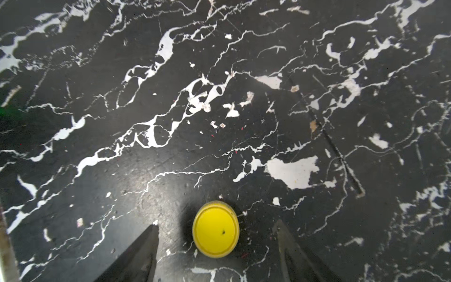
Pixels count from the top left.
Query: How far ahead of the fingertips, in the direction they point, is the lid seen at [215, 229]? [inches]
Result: 0.4
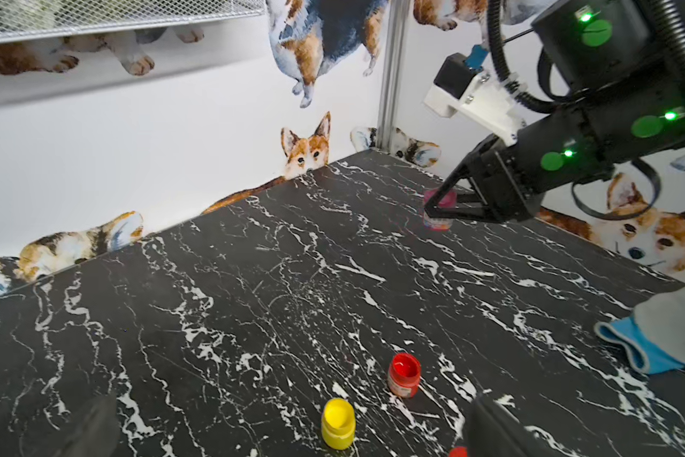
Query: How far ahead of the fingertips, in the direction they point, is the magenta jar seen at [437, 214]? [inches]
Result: 10.7
